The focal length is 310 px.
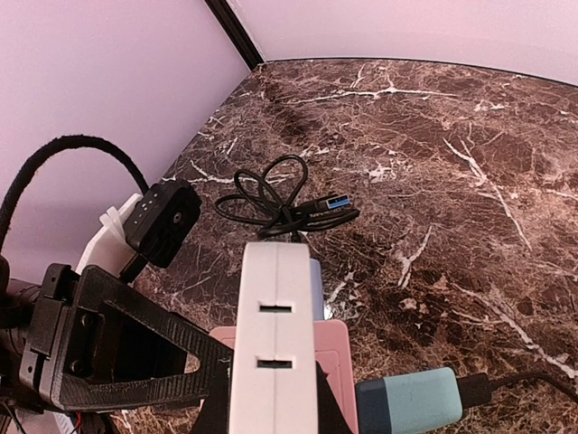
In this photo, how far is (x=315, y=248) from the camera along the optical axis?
0.337 meters

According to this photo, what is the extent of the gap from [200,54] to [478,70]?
1.789 feet

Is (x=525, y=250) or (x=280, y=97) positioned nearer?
(x=525, y=250)

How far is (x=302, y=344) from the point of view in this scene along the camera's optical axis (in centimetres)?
6.3

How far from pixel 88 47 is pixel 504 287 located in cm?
68.6

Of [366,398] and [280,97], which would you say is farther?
[280,97]

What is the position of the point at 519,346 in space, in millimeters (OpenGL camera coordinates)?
(201, -108, -191)

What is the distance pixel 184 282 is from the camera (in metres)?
0.395

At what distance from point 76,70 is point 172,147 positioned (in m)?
0.261

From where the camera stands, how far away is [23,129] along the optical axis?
0.380 m

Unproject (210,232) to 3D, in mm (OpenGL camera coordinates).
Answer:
(-98, -21, -424)

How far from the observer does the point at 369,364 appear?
24.6 centimetres

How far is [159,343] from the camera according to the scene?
135 mm

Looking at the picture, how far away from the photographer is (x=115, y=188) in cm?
54.4

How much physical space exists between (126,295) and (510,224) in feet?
1.050

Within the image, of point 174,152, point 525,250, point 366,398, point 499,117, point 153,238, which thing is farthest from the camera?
point 174,152

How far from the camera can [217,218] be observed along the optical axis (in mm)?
432
